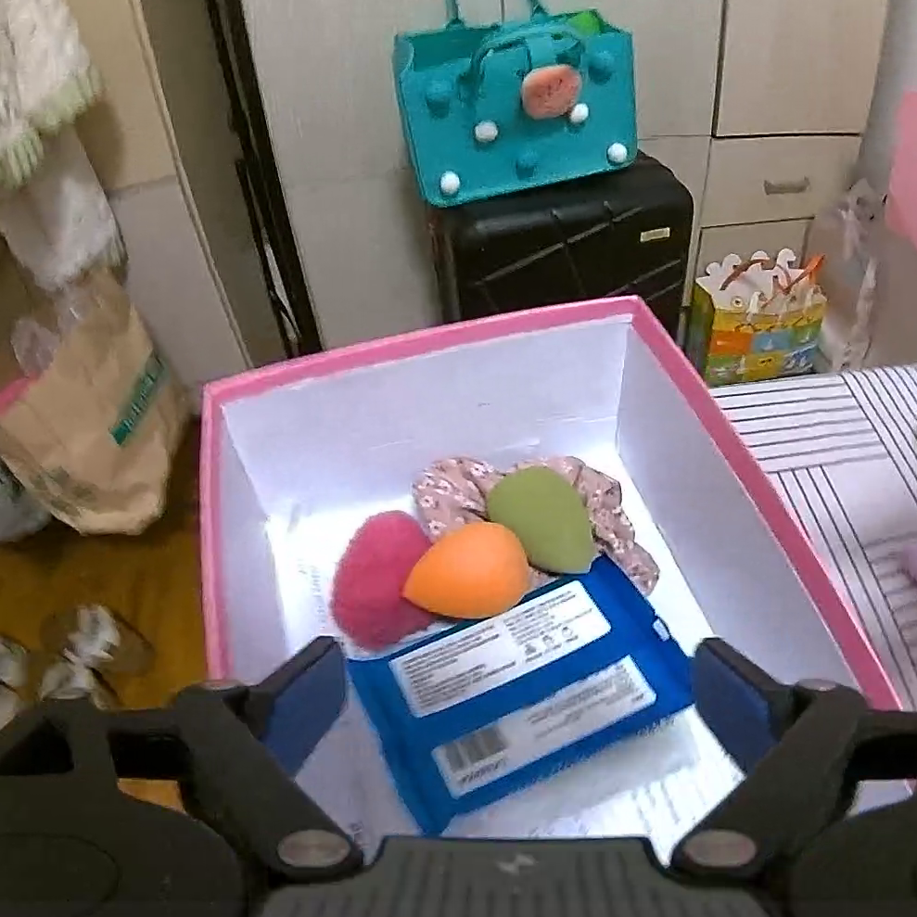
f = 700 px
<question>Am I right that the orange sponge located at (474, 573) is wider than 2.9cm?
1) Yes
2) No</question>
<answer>1</answer>
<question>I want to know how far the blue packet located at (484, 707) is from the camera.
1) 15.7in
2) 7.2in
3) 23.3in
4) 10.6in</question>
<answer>4</answer>
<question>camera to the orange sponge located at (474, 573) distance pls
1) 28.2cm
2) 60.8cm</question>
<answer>1</answer>
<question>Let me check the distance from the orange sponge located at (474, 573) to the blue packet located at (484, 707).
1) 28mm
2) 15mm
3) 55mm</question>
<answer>3</answer>
